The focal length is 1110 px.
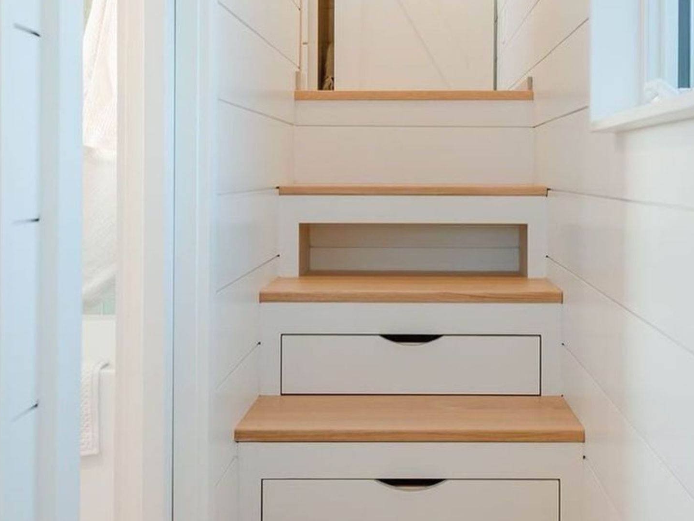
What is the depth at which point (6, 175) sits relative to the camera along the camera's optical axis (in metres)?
1.16

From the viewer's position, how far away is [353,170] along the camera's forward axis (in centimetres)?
330

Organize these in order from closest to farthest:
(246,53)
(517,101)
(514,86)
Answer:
(246,53), (517,101), (514,86)

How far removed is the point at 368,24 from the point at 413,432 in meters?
2.74

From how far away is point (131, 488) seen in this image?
6.31 feet

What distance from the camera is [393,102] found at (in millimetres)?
3269

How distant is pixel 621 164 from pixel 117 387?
0.93 metres

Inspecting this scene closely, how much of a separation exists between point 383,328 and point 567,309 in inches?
17.4

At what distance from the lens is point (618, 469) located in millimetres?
1905

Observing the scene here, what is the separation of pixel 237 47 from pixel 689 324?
1309mm

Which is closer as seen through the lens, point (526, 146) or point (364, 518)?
point (364, 518)

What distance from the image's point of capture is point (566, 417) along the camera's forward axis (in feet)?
7.94

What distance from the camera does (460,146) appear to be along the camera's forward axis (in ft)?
10.7

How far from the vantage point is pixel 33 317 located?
1.26 meters

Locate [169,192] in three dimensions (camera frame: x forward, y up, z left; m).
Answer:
(2.03, 0.12, 0.32)

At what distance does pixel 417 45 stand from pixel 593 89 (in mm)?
2658

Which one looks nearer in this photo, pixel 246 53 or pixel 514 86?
pixel 246 53

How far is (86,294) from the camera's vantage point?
5.82 ft

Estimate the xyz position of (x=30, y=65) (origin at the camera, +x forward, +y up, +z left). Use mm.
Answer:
(1234, 215, 349)

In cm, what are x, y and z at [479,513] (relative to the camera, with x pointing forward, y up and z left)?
(237, -54, -28)

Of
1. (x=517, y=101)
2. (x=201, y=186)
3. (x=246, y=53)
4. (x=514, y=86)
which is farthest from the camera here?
(x=514, y=86)

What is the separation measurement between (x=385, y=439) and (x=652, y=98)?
90 centimetres

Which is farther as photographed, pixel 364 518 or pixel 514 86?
pixel 514 86
